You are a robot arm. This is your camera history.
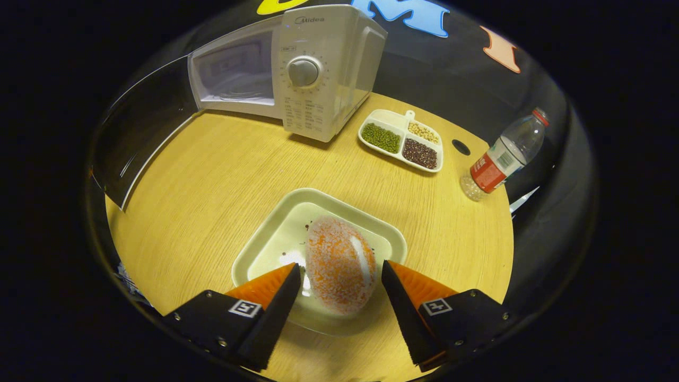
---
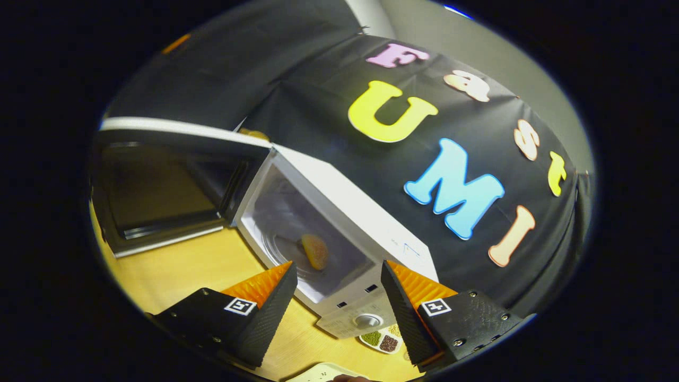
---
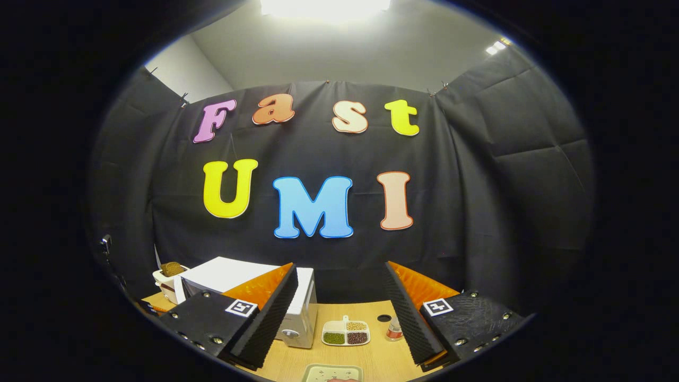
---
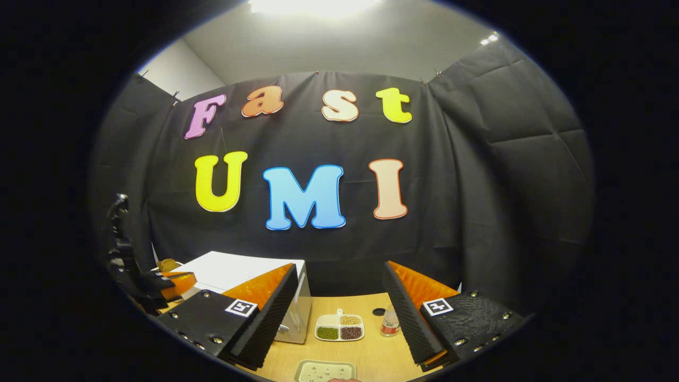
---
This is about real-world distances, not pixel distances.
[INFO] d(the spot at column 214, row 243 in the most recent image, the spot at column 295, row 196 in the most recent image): 52.1 centimeters
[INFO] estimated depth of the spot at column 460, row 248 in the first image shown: 17.6 centimeters
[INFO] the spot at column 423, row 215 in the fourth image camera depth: 74.1 centimeters
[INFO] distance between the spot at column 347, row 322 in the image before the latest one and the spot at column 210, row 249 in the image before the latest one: 76.7 centimeters
